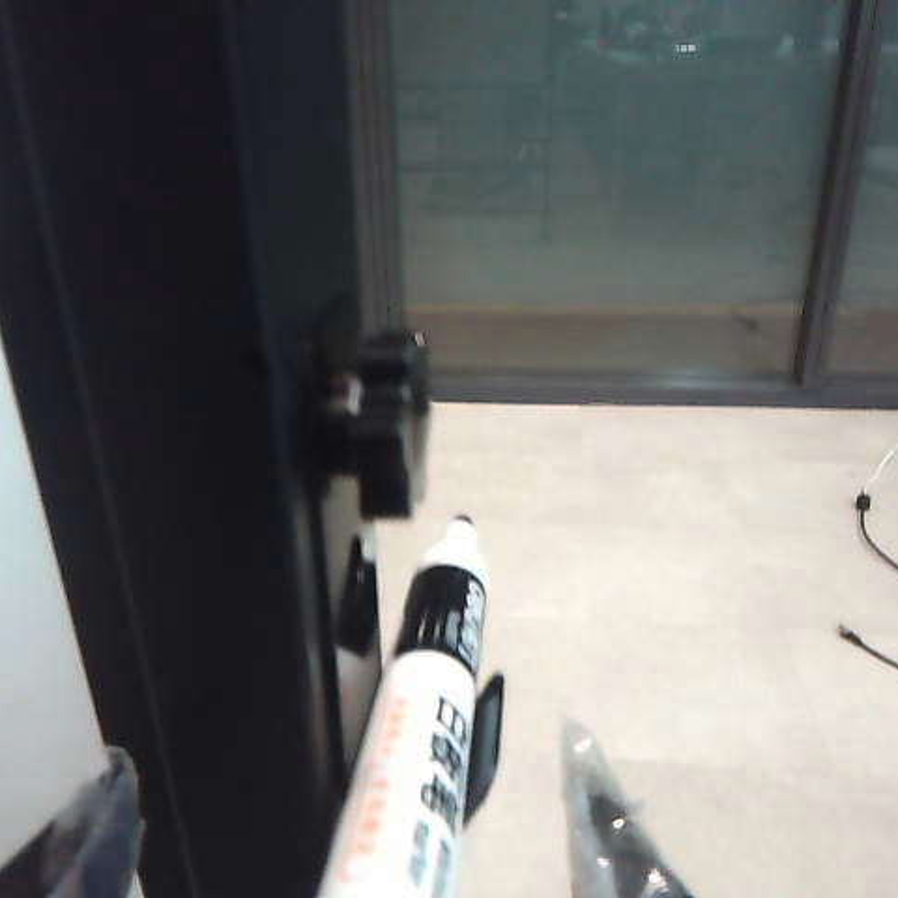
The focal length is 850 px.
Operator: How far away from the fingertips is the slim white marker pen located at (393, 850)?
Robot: 1.1 centimeters
